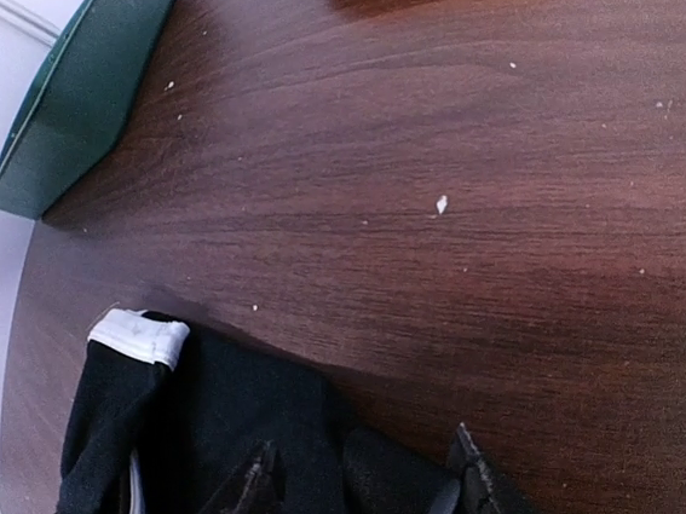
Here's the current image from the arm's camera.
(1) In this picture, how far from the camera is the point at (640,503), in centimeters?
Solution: ~6.6 centimeters
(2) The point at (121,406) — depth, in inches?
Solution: ~5.7 inches
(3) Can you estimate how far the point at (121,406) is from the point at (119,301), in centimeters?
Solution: ~10.1 centimeters
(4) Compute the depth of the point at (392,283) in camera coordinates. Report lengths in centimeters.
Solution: ~12.2 centimeters
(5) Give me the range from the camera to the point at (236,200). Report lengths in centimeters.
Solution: ~17.9 centimeters
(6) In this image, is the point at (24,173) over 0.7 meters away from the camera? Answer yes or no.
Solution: no
